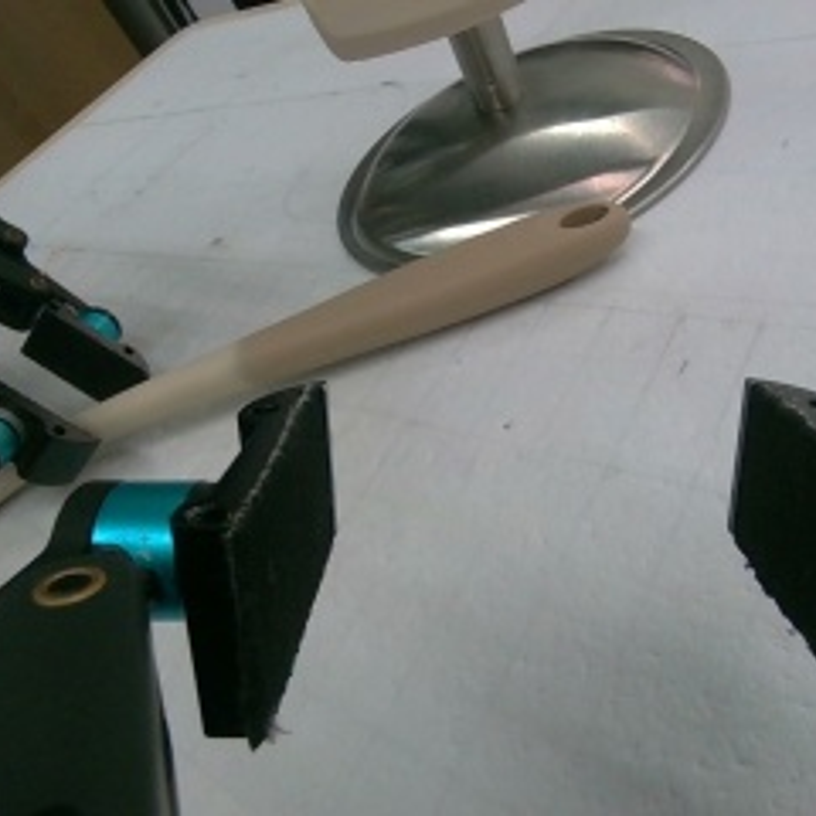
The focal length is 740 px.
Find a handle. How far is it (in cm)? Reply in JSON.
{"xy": [521, 260], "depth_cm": 20.3}
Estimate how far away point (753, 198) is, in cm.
20.5
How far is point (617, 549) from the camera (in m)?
0.15
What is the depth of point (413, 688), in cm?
15.0
